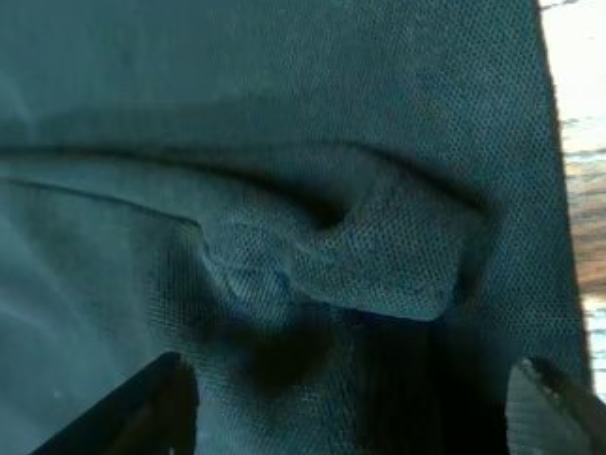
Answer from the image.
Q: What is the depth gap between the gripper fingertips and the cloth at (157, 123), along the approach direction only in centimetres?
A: About 7.5 cm
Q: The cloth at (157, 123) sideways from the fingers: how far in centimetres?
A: Left 5.0 cm
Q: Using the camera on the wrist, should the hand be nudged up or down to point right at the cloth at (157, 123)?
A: Up
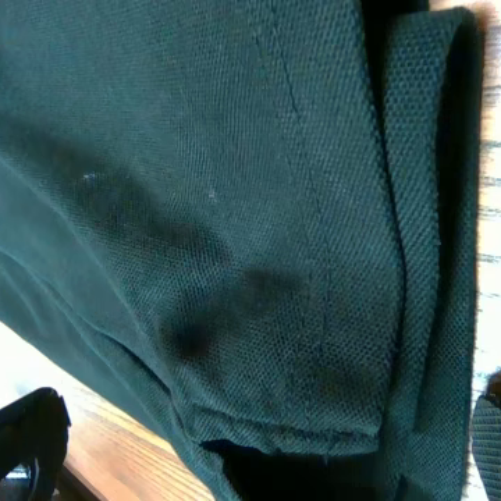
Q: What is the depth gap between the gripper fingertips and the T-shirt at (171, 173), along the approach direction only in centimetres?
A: About 4.1 cm
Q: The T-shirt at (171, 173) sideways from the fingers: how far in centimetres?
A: Left 2.5 cm
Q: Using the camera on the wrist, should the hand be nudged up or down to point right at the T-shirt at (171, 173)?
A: Up
